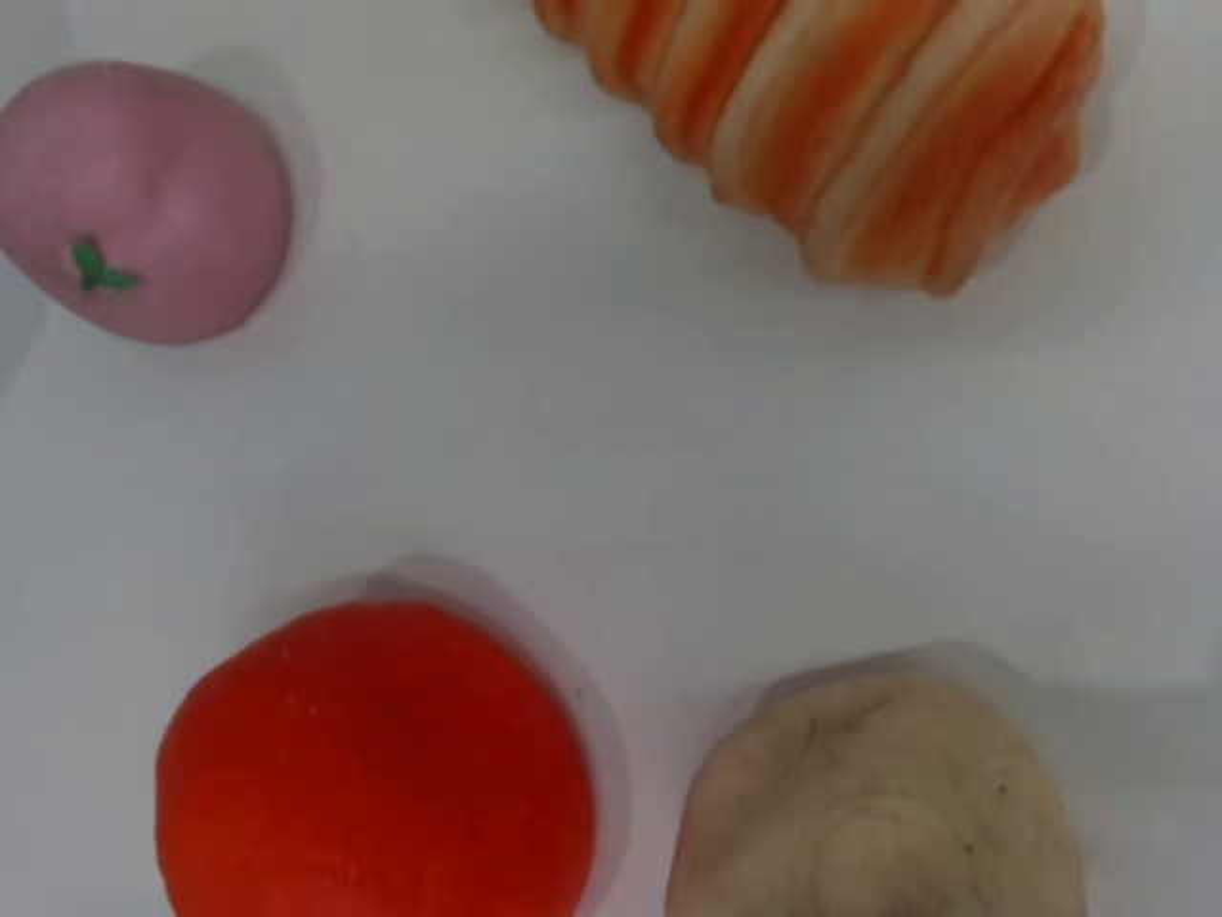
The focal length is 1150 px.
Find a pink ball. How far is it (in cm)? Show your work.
Location: (146, 199)
Opposite edges: (146, 67), (146, 341)
Apparent size = 341 - 67 = 274 px
True size ≈ 6.0 cm
Distance = focal length * true size / apparent size = 1150 * 6.0 / 274 = 25.2 cm
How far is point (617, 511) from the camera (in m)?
0.23
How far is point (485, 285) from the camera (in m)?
0.25
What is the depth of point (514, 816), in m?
0.21
